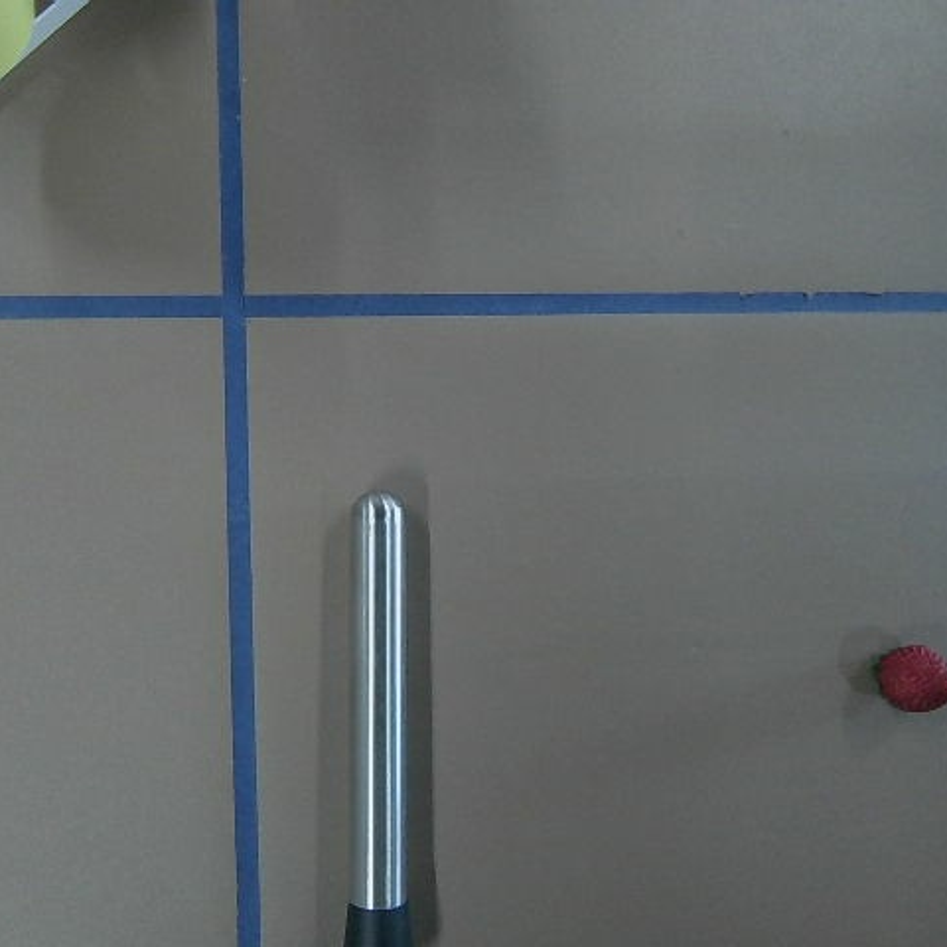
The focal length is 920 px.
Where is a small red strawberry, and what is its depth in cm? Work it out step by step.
Position in the image: (918, 679)
Endpoints: (892, 702), (939, 655)
Size in the image = √((939 - 892)² + (702 - 655)²) = 66 px
True size ≈ 3.0 cm
Depth = focal length · true size / size in the image = 920 · 3.0 / 66 = 41.8 cm
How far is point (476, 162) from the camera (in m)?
0.416
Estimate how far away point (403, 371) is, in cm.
41.0
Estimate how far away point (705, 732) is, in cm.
42.0
